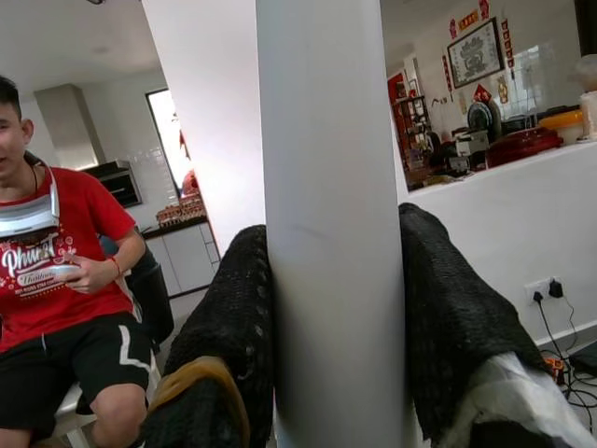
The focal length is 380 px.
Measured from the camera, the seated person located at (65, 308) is 41.2 inches away.
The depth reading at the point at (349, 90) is 2.8 inches.
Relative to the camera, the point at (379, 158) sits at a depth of 2.8 inches.
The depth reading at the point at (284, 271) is 2.9 inches.
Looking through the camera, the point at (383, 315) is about 2.8 inches away.
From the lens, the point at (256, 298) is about 2.7 inches away.
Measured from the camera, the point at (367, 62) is 2.8 inches away.
